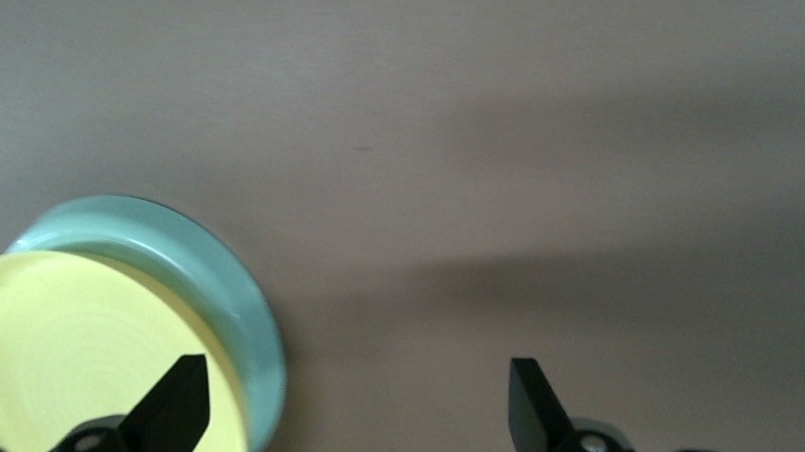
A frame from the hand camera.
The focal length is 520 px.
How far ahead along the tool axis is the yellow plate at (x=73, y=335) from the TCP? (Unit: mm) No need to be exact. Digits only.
92
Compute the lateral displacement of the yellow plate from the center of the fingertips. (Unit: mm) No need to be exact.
152 left
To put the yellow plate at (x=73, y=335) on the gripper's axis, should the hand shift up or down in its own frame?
down
